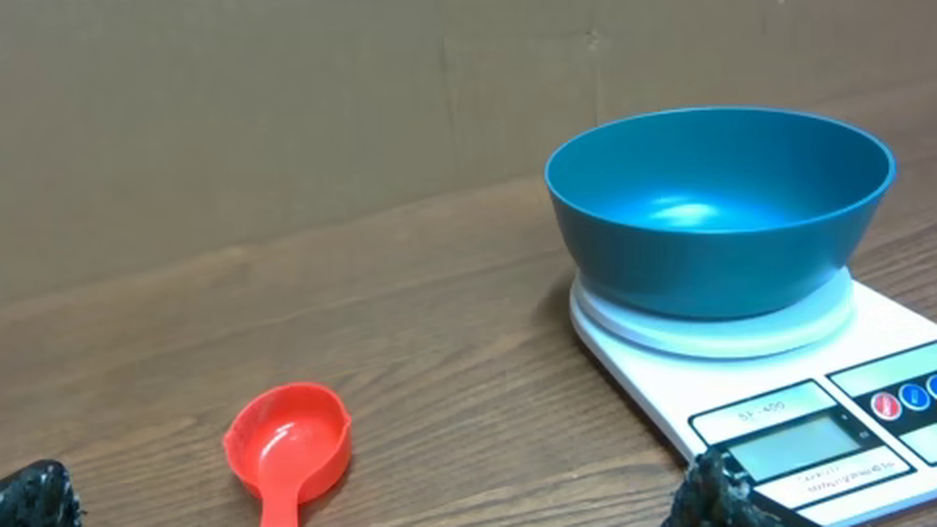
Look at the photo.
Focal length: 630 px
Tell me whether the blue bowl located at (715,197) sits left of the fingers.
no
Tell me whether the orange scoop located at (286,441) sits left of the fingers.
yes
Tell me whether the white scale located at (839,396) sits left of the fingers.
no
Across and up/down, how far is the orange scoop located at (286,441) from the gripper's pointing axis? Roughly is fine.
You'd move 2 in to the left and 6 in down.
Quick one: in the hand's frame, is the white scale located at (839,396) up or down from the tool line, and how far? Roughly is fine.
The up/down offset of the white scale located at (839,396) from the tool axis, in the gripper's frame, is 4 in down.
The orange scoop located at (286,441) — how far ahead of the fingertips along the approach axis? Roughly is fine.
Something like 8 in.
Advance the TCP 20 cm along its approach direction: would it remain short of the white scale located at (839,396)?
no
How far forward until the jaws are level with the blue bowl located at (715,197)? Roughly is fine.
12 in.
